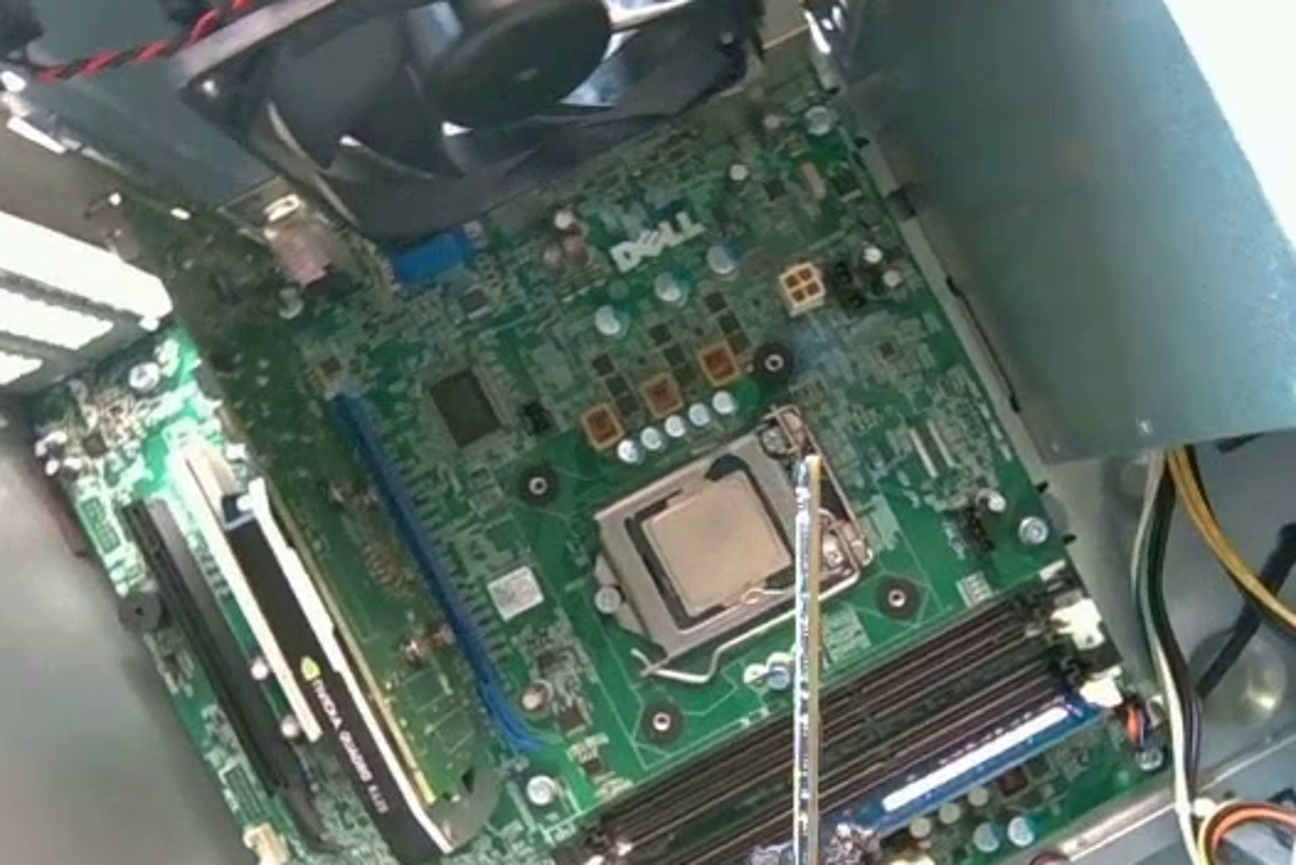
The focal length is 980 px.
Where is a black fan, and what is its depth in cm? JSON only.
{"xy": [449, 52], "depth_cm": 16.6}
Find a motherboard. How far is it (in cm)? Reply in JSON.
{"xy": [434, 513], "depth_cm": 27.6}
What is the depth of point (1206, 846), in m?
0.259
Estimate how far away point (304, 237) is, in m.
0.249
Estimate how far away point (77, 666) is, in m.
0.251
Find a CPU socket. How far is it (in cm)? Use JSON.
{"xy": [696, 545], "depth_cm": 27.1}
